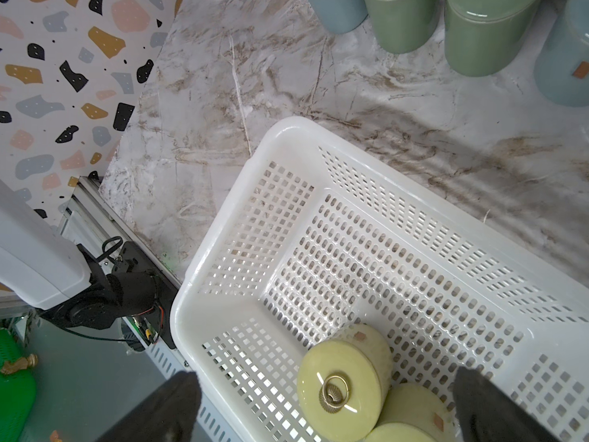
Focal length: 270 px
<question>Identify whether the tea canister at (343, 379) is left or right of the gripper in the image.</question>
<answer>Right!</answer>
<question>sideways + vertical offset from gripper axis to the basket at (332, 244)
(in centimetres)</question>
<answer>In the gripper's own frame, pointing the fingers straight at the basket at (332, 244) calls for a shift of 0.3 cm right and 8.5 cm down.</answer>
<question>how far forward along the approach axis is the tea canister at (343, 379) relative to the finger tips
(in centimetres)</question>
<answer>8.9 cm more.</answer>
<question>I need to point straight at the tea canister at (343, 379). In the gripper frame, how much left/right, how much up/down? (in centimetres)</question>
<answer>The gripper should go 1.2 cm right and 11.9 cm down.</answer>
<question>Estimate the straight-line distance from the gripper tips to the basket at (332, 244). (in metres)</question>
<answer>0.256 m.</answer>
